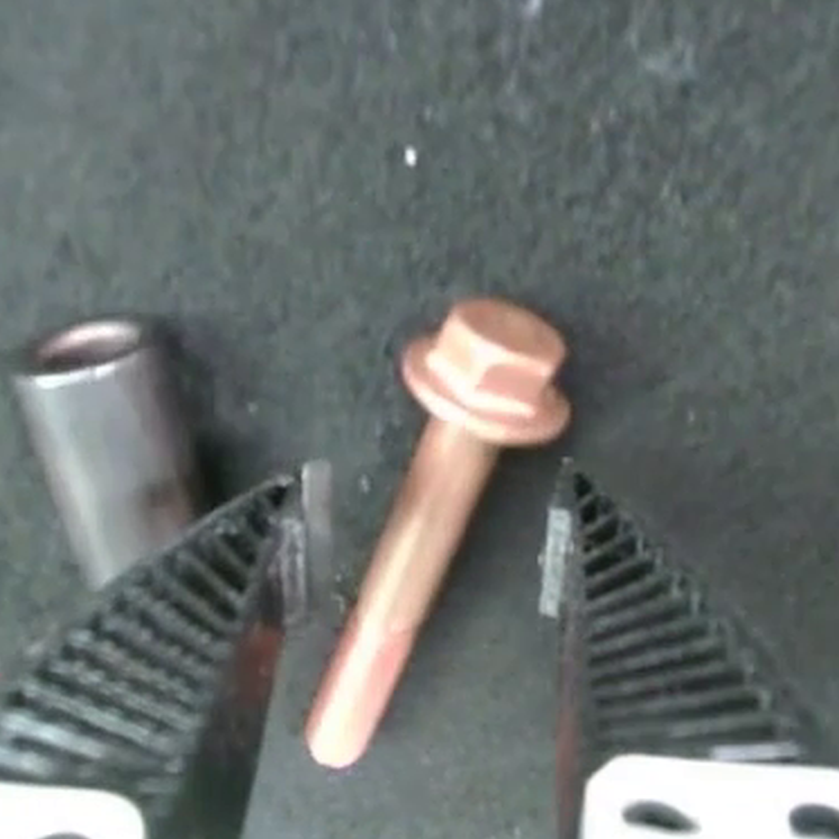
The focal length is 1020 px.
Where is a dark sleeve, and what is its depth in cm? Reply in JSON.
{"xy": [111, 448], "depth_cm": 12.6}
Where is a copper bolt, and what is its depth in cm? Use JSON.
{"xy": [437, 552], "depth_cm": 13.2}
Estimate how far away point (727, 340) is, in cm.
12.6
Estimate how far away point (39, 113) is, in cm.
11.3
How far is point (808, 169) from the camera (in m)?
0.116
